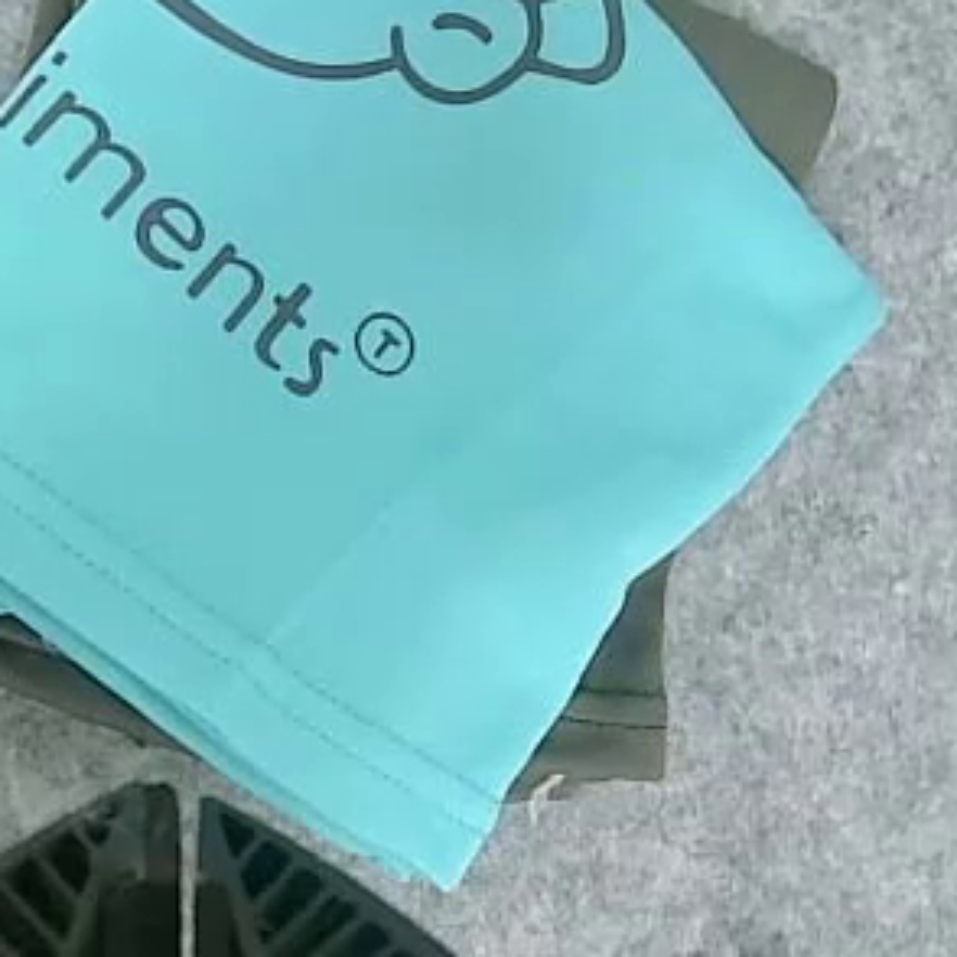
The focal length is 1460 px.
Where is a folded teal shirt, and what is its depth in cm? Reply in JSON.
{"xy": [356, 366], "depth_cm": 26.6}
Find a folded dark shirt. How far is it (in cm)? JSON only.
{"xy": [642, 707], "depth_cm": 30.1}
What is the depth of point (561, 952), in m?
0.33
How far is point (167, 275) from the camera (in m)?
0.26
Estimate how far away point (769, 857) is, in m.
0.34
